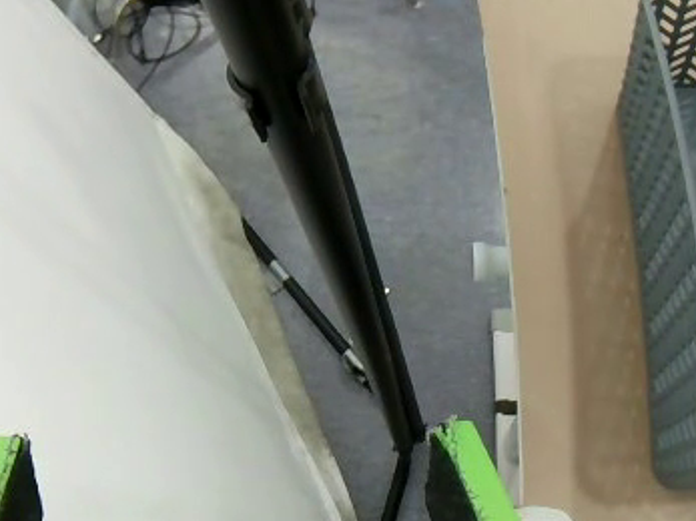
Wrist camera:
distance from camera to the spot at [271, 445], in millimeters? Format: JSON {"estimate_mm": 1062}
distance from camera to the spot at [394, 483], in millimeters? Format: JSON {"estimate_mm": 1237}
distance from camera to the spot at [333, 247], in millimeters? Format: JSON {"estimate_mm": 370}
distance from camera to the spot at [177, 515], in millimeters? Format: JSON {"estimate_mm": 619}
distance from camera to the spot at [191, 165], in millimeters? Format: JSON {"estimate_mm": 1505}
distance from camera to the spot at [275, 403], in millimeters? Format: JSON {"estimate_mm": 1249}
